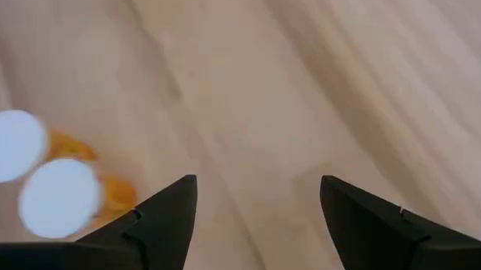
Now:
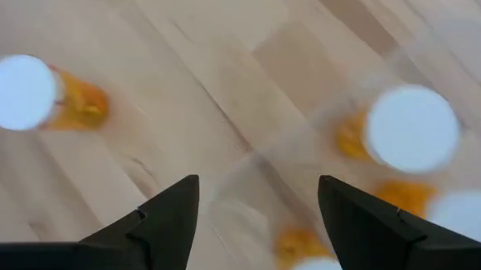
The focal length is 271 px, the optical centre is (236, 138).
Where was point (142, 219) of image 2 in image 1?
on the gripper
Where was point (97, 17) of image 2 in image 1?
[148, 113]
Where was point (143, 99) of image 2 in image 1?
hidden
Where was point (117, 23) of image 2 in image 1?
[165, 124]
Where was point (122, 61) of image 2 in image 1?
[161, 161]
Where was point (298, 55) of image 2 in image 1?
hidden
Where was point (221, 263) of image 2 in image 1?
out of view
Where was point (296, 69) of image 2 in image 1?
hidden
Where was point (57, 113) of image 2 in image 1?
[91, 222]
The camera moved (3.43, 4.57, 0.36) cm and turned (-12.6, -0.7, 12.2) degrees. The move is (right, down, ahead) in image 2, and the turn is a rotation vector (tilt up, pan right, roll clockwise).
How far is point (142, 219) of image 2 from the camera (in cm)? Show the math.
Match in image 1: it moves with the camera, so can't triangulate
Depth by eye ≈ 6.8 cm
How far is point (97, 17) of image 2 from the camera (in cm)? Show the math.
Match in image 1: (148, 113)
Lens distortion: small
With the camera's turn undone = (148, 113) rotated by (12.6, 0.7, -12.2) degrees = (139, 71)
Disparity in y = 71 − 17 = 54 px
Pixels from centre = 71 − 138 = -67 px
Depth = (focal length × move down − pixels from centre × move ahead) ÷ disparity = (271 × 4.57 − (-67) × 0.36) ÷ 54 = (1238.47 − (-24.12)) ÷ 54 = 1262.59 ÷ 54 = 23.4 cm
